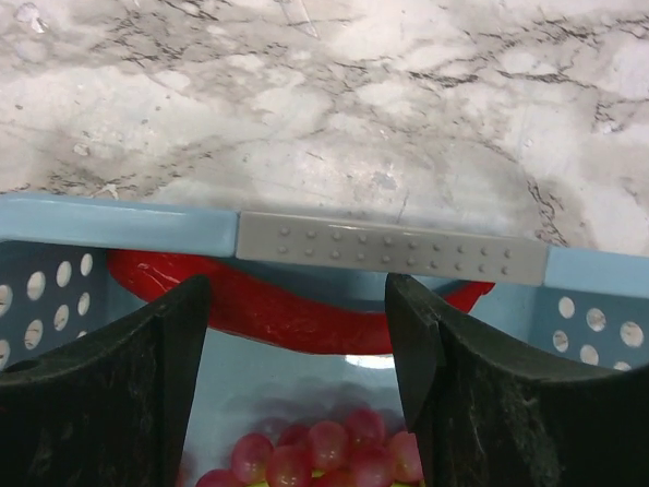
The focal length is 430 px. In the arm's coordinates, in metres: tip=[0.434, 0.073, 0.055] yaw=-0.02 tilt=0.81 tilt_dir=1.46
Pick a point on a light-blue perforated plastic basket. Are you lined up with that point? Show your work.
Light-blue perforated plastic basket: pixel (41, 288)
Spot straight below the gripper: (290, 264)
Gap right in the image ≈ -0.078 m
Gap up in the image ≈ 0.002 m
Image right, in the arm's axes = (cos(yaw), sin(yaw)) = (cos(-0.02), sin(-0.02)) = (1.000, -0.020)
Image up, in the arm's axes = (-sin(yaw), cos(yaw)) = (0.020, 1.000)
Move = gap right · image right + gap up · image up = -0.078 · (1.000, -0.020) + 0.002 · (0.020, 1.000) = (-0.078, 0.004) m
Target = tip + move = (0.434, 0.073) + (-0.078, 0.004) = (0.356, 0.077) m
Distance to move = √((-0.078)² + 0.004²) = 0.078 m
Lined up (within 0.02 m)? 0.078 ≥ 0.02, so no
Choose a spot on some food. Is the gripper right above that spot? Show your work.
Food: pixel (329, 454)
Spot straight below the gripper: (290, 264)
Gap right in the image ≈ 0.013 m
Gap up in the image ≈ -0.071 m
Image right, in the arm's axes = (cos(yaw), sin(yaw)) = (cos(-0.02), sin(-0.02)) = (1.000, -0.020)
Image up, in the arm's axes = (-sin(yaw), cos(yaw)) = (0.020, 1.000)
Move = gap right · image right + gap up · image up = 0.013 · (1.000, -0.020) + (-0.071) · (0.020, 1.000) = (0.012, -0.071) m
Target = tip + move = (0.434, 0.073) + (0.012, -0.071) = (0.446, 0.002) m
Distance to move = √(0.012² + (-0.071)²) = 0.072 m
Lined up (within 0.02 m)? 0.072 ≥ 0.02, so no
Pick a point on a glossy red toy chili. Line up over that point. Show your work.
Glossy red toy chili: pixel (250, 308)
Spot straight below the gripper: (290, 264)
Gap right in the image ≈ -0.017 m
Gap up in the image ≈ -0.013 m
Image right, in the arm's axes = (cos(yaw), sin(yaw)) = (cos(-0.02), sin(-0.02)) = (1.000, -0.020)
Image up, in the arm's axes = (-sin(yaw), cos(yaw)) = (0.020, 1.000)
Move = gap right · image right + gap up · image up = -0.017 · (1.000, -0.020) + (-0.013) · (0.020, 1.000) = (-0.017, -0.013) m
Target = tip + move = (0.434, 0.073) + (-0.017, -0.013) = (0.417, 0.060) m
Distance to move = √((-0.017)² + (-0.013)²) = 0.021 m
Lined up to begin with (within 0.02 m)? 0.021 ≥ 0.02, so no
